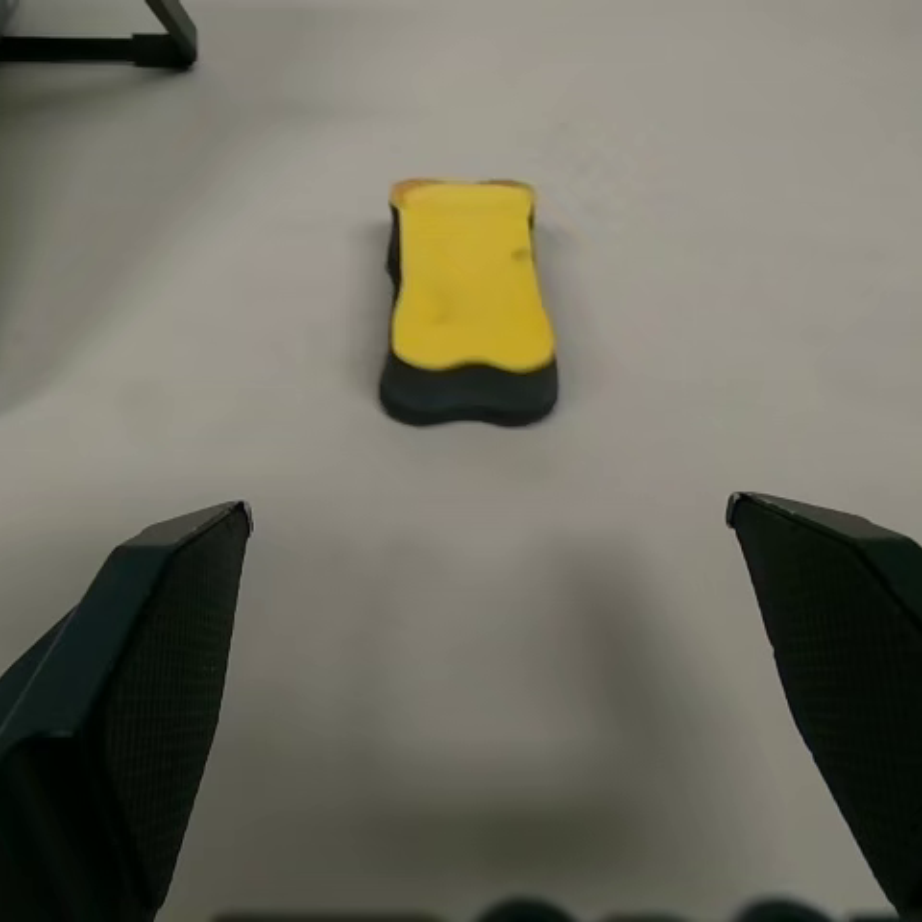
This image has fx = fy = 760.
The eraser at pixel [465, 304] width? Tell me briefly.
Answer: Around 3.3cm, I'd say.
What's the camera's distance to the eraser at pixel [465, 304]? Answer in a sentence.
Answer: The eraser at pixel [465, 304] sits about 16.8cm away.
